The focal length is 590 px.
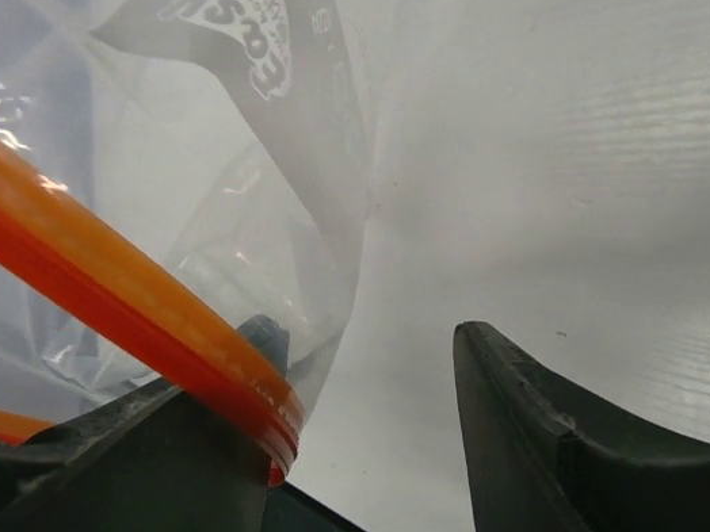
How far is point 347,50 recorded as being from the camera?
1.105 feet

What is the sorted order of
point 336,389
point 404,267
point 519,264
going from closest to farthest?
point 519,264
point 404,267
point 336,389

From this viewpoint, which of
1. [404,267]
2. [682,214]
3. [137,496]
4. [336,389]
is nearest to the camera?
[137,496]

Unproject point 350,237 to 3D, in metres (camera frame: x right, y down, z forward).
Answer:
(-0.002, -0.017, 0.345)

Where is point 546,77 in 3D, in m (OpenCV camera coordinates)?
(0.082, -0.080, 0.245)

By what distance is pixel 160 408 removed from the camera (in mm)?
89

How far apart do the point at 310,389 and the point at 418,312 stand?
11.1cm

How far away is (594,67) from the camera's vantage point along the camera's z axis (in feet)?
0.751

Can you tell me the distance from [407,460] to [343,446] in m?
0.055

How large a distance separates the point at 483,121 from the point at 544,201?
1.96 inches

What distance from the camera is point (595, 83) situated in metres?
0.229

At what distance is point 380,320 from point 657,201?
163 millimetres

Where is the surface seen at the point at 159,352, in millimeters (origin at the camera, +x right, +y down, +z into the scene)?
(-30, 13, 92)

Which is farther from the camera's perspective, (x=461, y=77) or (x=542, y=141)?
(x=461, y=77)

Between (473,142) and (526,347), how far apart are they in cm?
9.8

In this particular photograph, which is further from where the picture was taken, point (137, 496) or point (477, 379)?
point (477, 379)

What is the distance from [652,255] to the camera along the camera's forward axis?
0.217 meters

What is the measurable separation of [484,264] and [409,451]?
0.116 m

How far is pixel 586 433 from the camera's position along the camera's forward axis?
7.6cm

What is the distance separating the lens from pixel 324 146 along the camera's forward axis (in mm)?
357

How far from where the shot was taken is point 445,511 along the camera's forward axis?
30.4 centimetres

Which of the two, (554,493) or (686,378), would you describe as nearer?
(554,493)

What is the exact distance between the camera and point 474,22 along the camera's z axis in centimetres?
27.0
